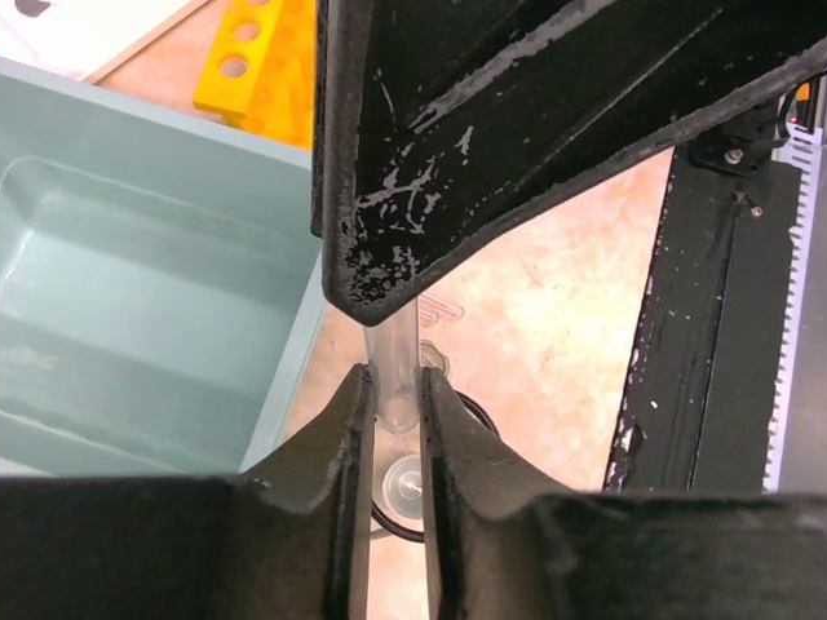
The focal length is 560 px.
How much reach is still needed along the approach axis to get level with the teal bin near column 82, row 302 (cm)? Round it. 20 centimeters.
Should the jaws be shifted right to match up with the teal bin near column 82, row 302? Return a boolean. False
